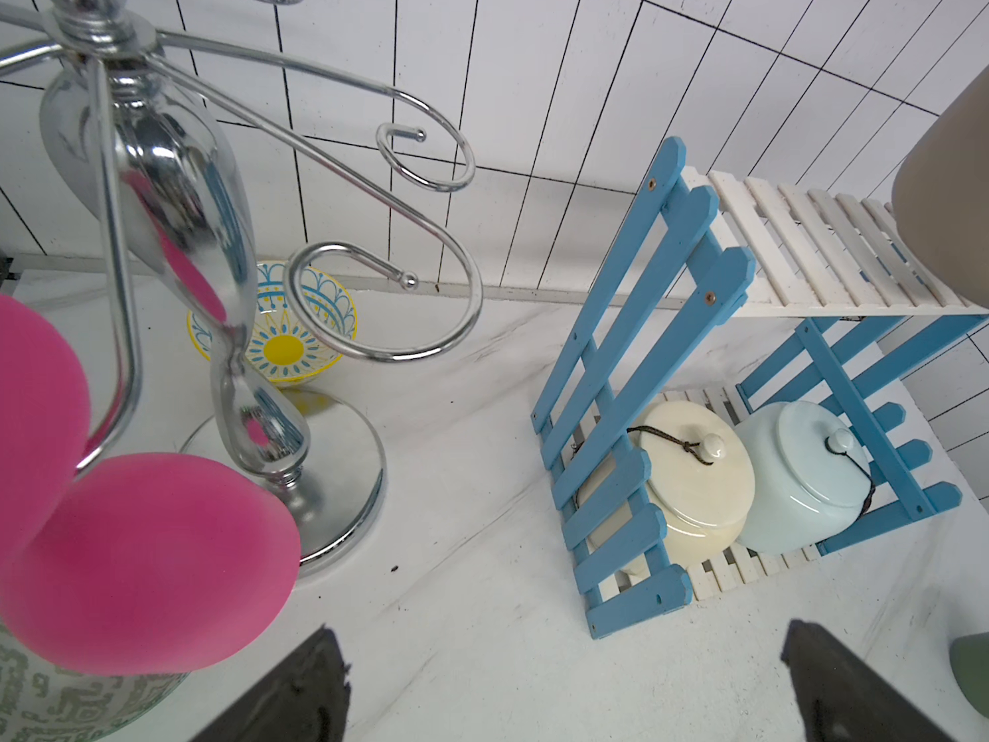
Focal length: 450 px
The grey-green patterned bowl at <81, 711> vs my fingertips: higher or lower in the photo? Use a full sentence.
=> In the photo, the grey-green patterned bowl at <81, 711> appears lower than the fingertips.
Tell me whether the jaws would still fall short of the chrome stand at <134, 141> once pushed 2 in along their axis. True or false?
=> True
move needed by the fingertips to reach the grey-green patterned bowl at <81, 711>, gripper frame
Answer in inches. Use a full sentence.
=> To bring the fingertips to the grey-green patterned bowl, the gripper must move 10.3 in left, 6.7 in down and 3.3 in forward.
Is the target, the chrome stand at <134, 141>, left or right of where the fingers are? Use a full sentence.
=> To reach the chrome stand at <134, 141>, the hand has to go left.
